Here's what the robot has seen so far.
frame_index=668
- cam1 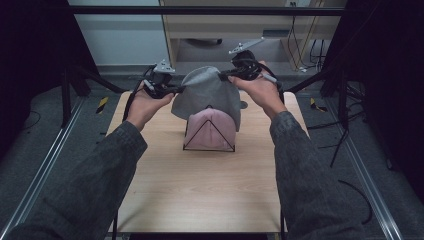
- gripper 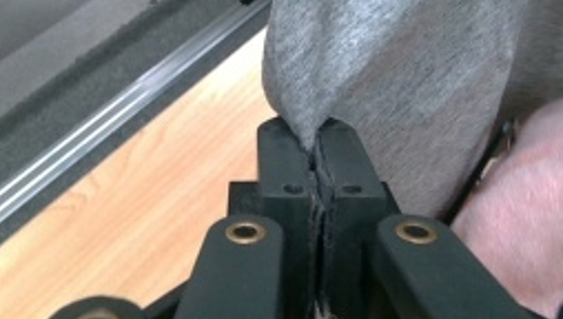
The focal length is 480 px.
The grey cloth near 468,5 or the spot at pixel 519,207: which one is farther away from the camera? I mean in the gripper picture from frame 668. the spot at pixel 519,207
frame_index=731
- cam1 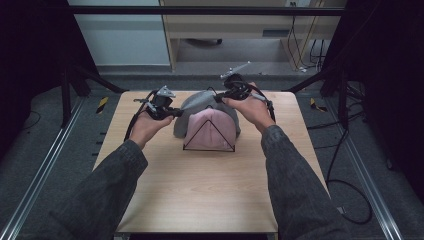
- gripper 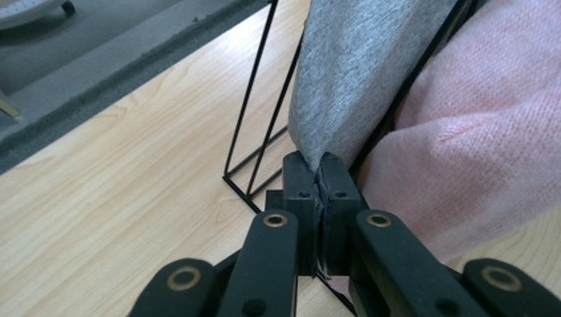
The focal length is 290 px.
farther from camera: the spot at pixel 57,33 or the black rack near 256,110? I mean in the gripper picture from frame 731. the spot at pixel 57,33
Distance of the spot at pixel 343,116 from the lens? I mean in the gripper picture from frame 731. approximately 0.092 m
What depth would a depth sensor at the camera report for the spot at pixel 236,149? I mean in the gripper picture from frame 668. approximately 0.394 m
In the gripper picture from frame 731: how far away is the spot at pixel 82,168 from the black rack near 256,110 approximately 0.177 m
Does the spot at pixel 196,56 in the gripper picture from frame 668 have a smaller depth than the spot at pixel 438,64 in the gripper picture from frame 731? no
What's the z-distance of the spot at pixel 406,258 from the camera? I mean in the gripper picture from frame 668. approximately 0.068 m
